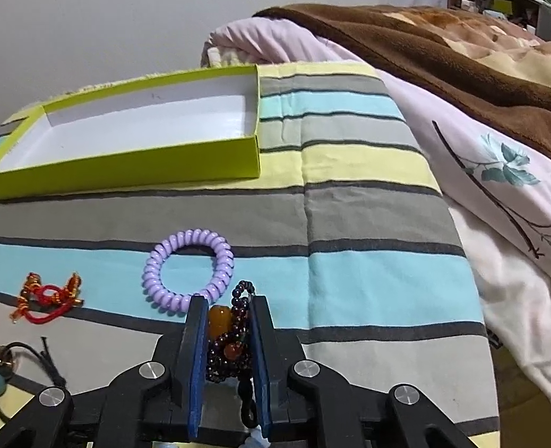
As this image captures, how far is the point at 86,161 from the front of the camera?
20.9 cm

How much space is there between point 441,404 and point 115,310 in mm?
174

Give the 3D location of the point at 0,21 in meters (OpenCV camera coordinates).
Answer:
(-0.967, -0.769, 0.699)

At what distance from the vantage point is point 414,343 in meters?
0.141

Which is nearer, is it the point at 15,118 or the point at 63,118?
the point at 63,118

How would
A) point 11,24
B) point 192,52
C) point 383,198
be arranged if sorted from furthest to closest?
point 192,52
point 11,24
point 383,198

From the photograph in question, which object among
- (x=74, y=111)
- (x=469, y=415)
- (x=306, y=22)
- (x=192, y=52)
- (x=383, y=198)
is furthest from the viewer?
(x=192, y=52)

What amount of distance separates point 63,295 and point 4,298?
2.34 inches

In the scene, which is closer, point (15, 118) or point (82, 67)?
point (15, 118)

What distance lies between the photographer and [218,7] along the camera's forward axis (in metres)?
1.125

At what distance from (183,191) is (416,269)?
0.532 ft

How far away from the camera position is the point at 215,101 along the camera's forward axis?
1.056 ft

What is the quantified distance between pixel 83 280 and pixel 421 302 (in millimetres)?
195

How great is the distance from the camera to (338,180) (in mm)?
219

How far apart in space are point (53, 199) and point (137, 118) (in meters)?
0.132

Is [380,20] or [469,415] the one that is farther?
[380,20]

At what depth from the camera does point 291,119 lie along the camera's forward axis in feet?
0.939

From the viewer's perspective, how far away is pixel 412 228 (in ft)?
0.617

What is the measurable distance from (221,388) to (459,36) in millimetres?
874

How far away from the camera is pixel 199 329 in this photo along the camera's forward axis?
0.091 metres

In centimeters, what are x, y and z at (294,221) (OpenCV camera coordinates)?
(1.1, -0.2, 19.9)

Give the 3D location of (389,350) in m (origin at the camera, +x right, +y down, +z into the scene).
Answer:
(0.055, 0.058, 0.140)

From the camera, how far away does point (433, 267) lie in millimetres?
169
